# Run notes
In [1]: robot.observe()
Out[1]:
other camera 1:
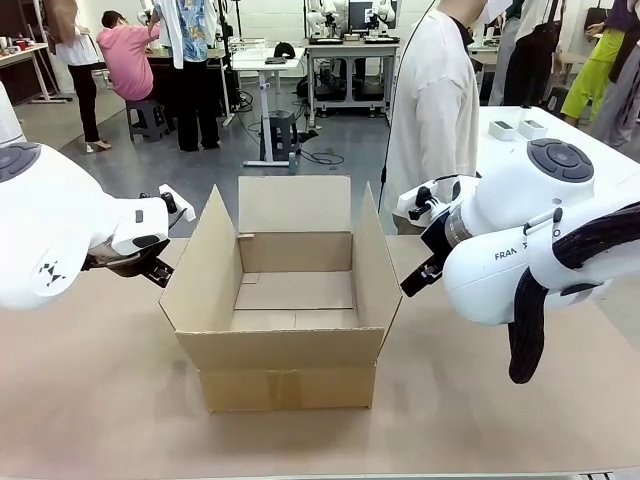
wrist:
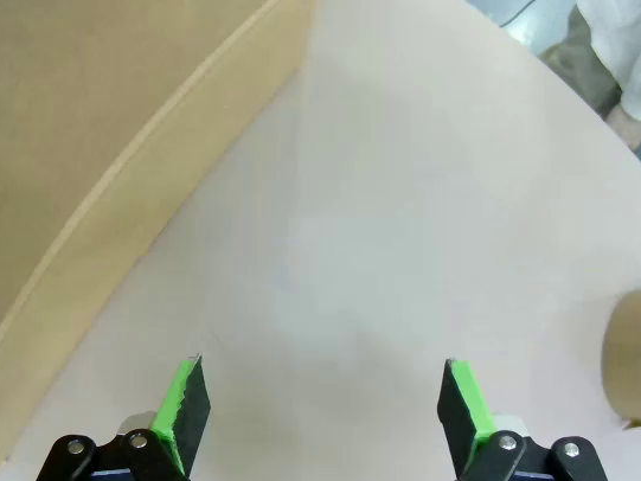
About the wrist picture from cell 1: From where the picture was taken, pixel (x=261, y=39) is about 19 centimeters away.
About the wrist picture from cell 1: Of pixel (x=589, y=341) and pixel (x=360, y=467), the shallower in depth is pixel (x=360, y=467).
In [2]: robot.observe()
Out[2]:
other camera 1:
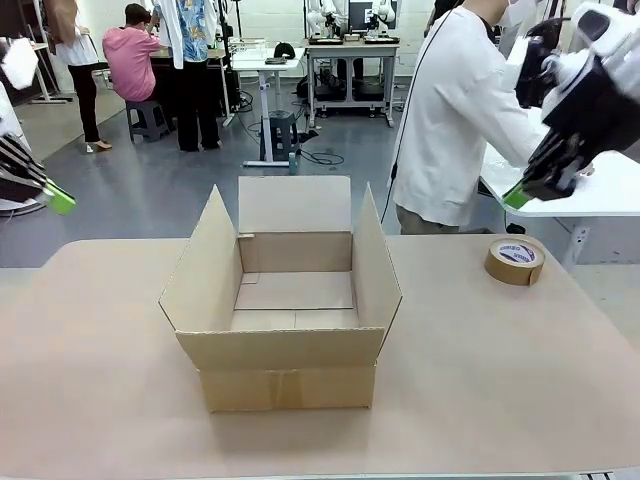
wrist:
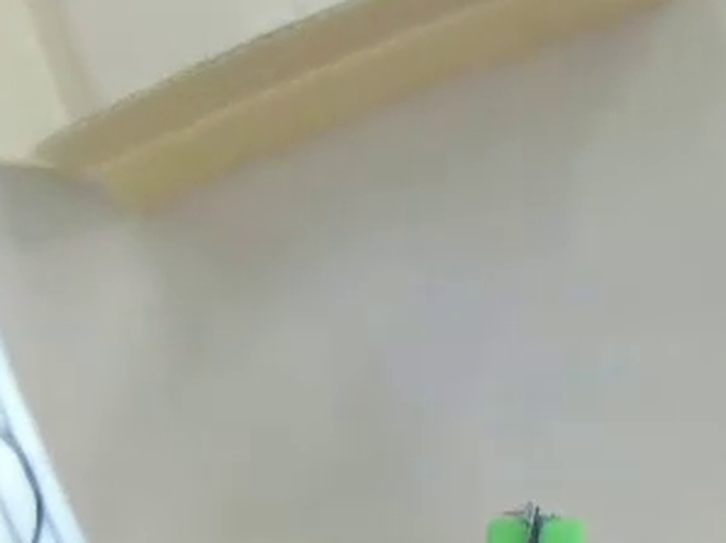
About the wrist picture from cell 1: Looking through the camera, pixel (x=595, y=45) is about 65 centimeters away.
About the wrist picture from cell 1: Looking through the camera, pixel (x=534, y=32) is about 148 centimeters away.
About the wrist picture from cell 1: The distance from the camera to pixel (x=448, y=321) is 26 centimeters.
